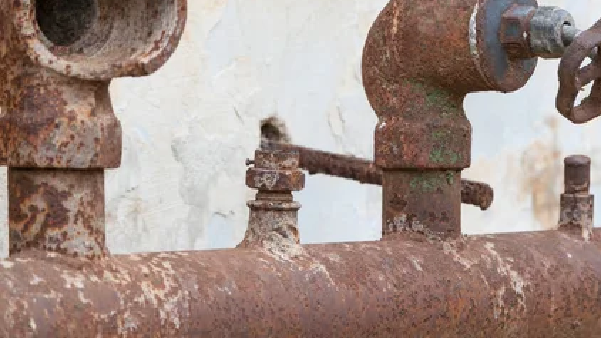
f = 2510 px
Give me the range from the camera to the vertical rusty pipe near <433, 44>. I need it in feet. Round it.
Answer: 5 feet.
